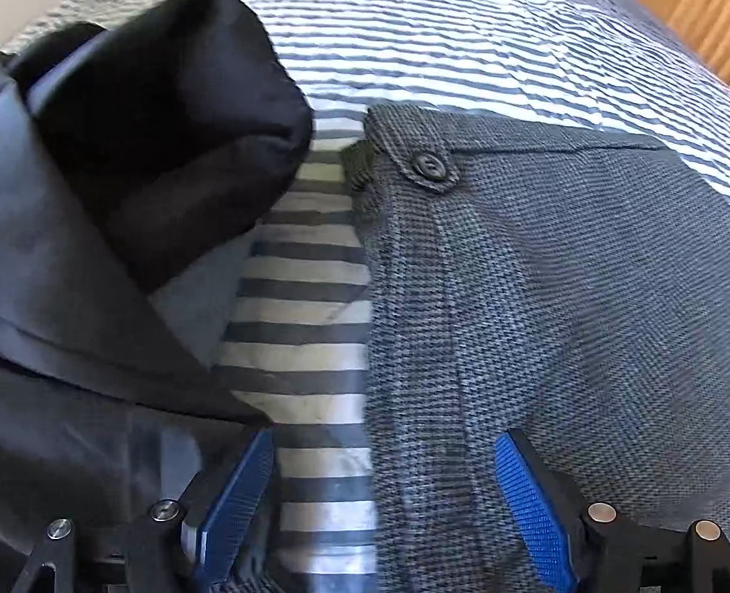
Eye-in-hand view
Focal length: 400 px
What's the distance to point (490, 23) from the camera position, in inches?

12.9 inches.

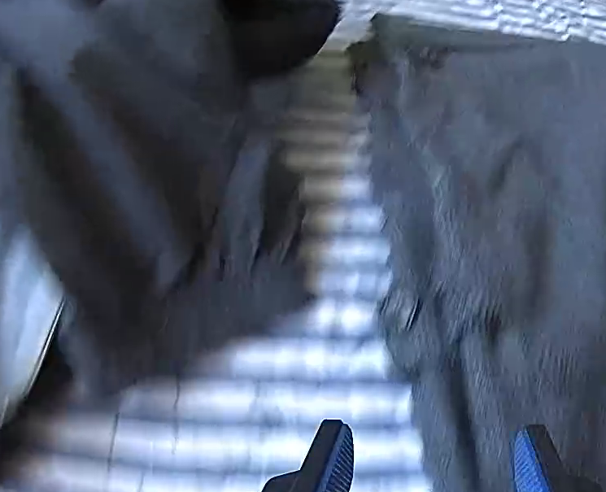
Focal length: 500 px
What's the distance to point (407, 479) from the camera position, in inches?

6.8 inches.

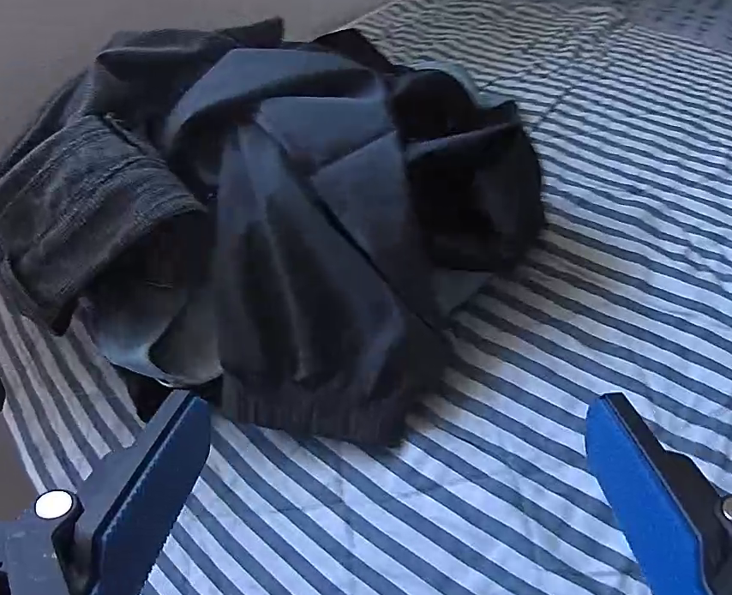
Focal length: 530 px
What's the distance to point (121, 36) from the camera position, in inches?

17.2 inches.

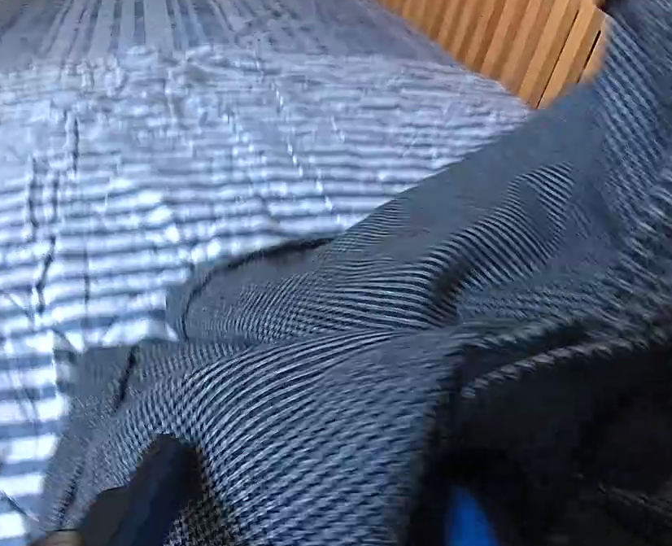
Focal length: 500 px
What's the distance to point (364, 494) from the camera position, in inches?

3.7 inches.

